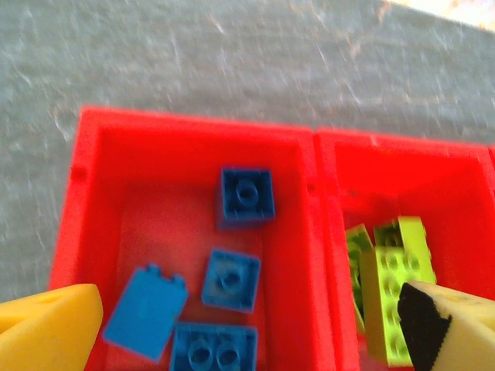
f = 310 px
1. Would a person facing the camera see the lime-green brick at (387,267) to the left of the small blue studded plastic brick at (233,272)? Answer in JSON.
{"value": "yes"}
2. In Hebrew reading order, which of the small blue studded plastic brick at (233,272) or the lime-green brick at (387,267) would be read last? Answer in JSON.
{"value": "the small blue studded plastic brick"}
